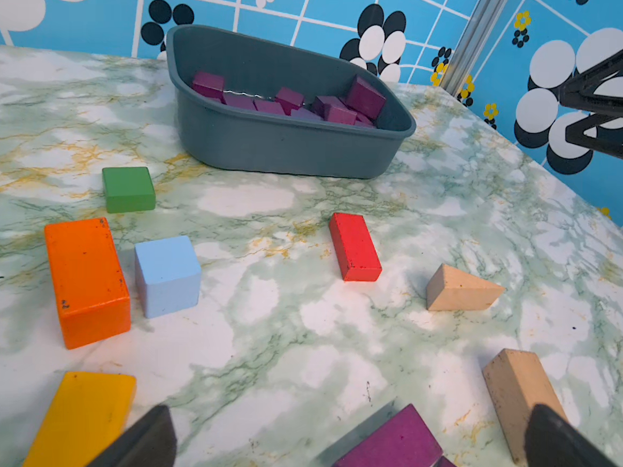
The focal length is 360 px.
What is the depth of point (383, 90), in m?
0.44
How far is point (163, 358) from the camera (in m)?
0.20
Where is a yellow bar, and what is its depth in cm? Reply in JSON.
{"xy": [85, 421], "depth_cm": 15.4}
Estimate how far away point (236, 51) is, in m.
0.40
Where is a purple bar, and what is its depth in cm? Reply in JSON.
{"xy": [363, 100], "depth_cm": 44.0}
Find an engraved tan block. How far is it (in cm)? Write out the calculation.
Pixel: (520, 388)
Edge pixels: (496, 412), (554, 391)
Apparent size = √((554 - 496)² + (412 - 391)²) = 62 px
Real size ≈ 3.9 cm
Depth = focal length × real size / apparent size = 360 × 3.9 / 62 = 22.6 cm
